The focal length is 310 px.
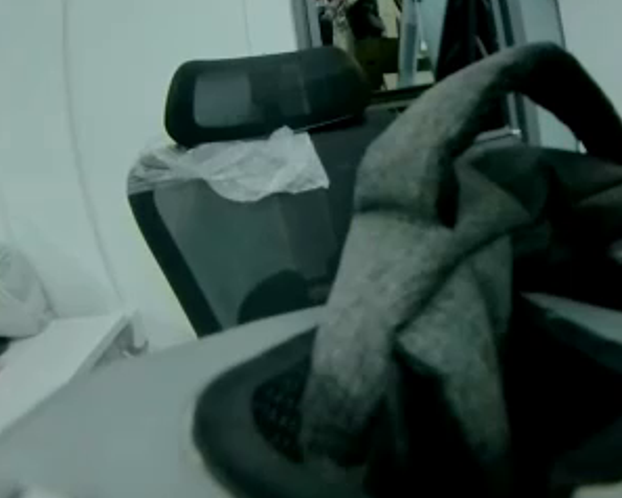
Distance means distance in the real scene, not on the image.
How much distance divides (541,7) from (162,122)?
1.637 m

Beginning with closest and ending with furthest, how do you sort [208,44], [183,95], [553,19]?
1. [183,95]
2. [208,44]
3. [553,19]

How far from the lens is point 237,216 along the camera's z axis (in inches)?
23.59

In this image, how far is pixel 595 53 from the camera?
32.11 inches

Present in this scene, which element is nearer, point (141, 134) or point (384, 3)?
point (141, 134)

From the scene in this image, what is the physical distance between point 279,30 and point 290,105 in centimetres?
25.0

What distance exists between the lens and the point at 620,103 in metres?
0.808

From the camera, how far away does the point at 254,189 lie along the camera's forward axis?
23.40 inches

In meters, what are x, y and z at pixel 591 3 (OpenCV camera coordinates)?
(1.162, -1.013, 0.705)

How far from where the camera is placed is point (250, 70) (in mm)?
588

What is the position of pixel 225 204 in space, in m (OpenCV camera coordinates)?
(-0.156, -0.076, 0.596)

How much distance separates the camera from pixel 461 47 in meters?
1.147

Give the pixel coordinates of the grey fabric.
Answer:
(424, 264)

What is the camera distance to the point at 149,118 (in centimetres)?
76.0

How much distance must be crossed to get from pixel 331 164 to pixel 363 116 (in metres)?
0.136

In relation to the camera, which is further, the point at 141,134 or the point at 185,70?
the point at 141,134

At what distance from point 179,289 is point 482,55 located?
4.556 feet

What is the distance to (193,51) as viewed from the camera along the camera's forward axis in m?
0.693
